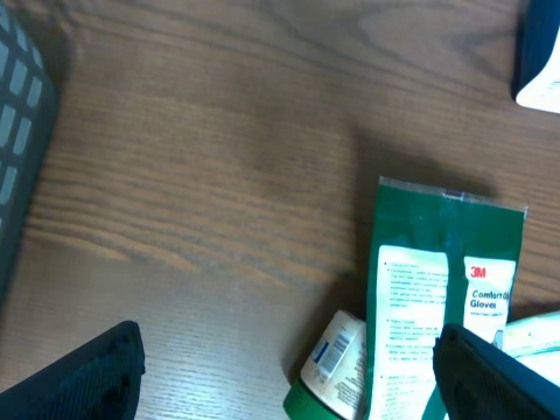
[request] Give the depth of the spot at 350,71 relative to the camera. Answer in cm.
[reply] About 34.7 centimeters
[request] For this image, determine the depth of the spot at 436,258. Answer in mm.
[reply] About 251 millimeters
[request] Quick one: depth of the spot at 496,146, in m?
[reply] About 0.345 meters
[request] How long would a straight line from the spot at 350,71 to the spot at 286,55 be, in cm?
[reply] About 6.1 centimeters
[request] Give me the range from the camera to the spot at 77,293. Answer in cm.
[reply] About 30.8 centimeters
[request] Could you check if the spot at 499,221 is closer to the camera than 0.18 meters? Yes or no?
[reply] No
